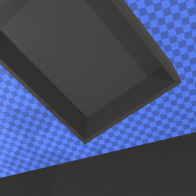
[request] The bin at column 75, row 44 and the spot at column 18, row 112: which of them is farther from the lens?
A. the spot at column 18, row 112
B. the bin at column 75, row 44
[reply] A. the spot at column 18, row 112
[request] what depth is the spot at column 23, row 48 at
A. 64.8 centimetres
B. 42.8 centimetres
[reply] B. 42.8 centimetres
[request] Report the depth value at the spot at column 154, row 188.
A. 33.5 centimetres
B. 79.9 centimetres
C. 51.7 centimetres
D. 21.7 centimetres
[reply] B. 79.9 centimetres
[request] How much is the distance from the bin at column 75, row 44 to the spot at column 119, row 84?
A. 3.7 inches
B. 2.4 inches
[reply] A. 3.7 inches
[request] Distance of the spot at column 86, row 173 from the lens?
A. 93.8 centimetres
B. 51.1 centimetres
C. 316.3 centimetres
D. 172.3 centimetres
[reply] A. 93.8 centimetres
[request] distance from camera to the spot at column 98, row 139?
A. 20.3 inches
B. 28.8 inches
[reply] A. 20.3 inches
